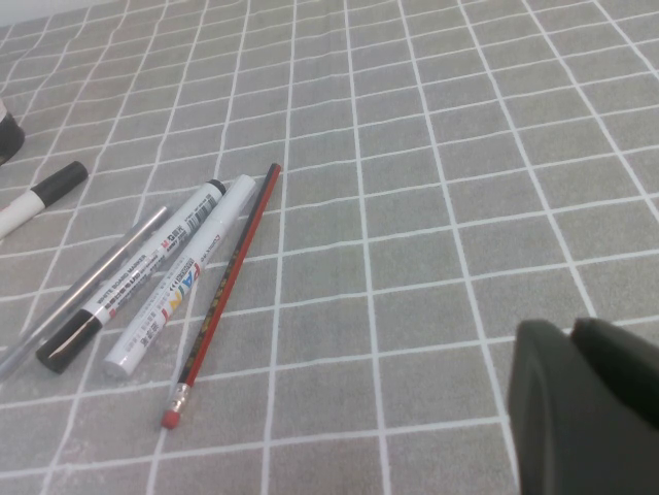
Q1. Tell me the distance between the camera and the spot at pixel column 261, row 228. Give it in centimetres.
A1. 36.7

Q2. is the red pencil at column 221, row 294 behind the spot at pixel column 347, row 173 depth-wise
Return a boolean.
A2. false

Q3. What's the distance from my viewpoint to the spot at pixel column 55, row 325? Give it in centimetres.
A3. 33.9

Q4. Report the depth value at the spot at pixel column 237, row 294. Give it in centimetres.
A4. 33.0

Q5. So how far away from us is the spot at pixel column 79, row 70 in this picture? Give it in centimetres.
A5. 59.8

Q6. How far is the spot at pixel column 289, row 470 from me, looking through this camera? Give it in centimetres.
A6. 24.7

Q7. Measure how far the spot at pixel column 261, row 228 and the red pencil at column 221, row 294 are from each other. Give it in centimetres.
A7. 5.9

